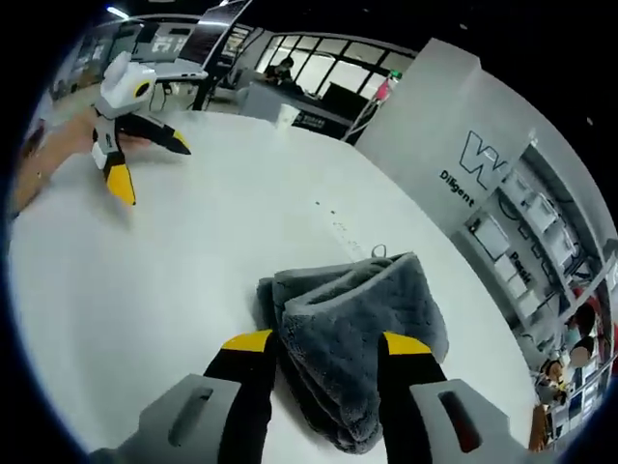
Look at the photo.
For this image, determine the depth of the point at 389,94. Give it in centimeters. 203.6 cm.
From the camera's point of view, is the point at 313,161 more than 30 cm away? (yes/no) Yes.
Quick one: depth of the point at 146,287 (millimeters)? 133 mm.
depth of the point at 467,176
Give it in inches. 71.3 in.
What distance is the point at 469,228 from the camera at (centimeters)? 167.1 cm.
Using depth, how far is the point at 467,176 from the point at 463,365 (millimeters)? 2319 mm.
